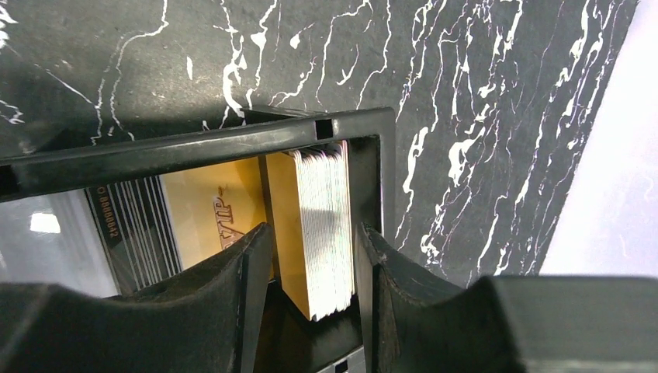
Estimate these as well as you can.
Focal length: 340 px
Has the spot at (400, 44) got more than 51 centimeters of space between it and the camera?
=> No
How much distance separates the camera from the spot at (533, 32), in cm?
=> Its depth is about 30.3 centimeters.
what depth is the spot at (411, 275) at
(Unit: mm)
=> I'd estimate 84 millimeters.
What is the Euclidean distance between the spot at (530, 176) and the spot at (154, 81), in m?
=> Best guess: 0.367 meters.
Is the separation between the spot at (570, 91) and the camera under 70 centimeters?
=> Yes
